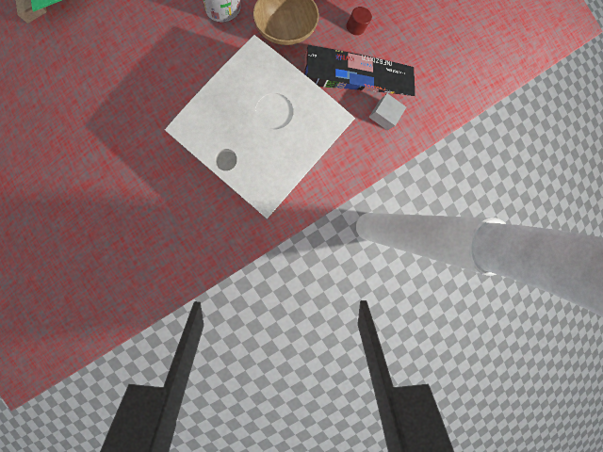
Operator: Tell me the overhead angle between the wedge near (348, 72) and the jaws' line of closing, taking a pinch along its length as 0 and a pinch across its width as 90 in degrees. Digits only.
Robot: 2
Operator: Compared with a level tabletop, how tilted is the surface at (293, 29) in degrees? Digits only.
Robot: 0
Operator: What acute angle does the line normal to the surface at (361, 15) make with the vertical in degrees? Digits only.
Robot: 0
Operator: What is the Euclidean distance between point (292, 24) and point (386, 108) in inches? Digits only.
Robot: 7
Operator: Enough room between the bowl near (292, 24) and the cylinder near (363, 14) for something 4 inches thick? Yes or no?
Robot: No.
